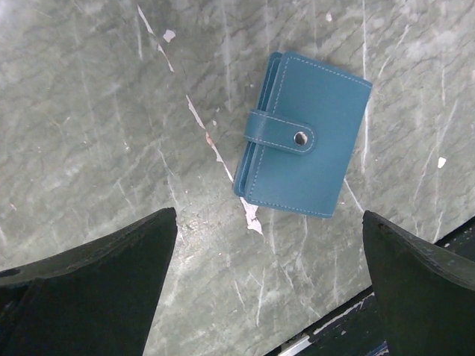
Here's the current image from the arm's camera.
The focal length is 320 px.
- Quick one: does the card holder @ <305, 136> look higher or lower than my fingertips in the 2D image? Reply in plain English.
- In the 2D image, the card holder @ <305, 136> appears higher than the fingertips.
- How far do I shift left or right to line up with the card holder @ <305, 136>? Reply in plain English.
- Should be 0.9 inches to the right.
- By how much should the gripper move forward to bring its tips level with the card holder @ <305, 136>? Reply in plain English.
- 3.2 inches forward.
